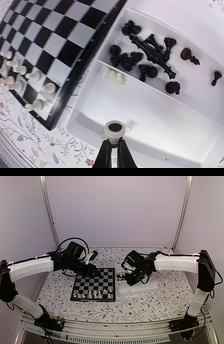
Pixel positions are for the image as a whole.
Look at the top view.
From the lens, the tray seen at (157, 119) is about 6 inches away.
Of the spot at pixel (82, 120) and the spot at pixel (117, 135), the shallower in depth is the spot at pixel (117, 135).
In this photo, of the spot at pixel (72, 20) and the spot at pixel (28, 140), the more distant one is the spot at pixel (28, 140).
